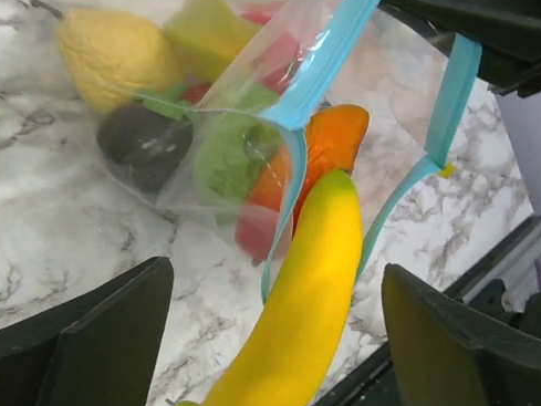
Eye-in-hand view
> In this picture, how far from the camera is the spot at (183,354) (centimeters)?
33.6 cm
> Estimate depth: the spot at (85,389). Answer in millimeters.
90 mm
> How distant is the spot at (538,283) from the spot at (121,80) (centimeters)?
66.6 cm
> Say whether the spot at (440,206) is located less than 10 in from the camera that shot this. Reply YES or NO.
NO
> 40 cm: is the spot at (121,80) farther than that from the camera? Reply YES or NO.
NO
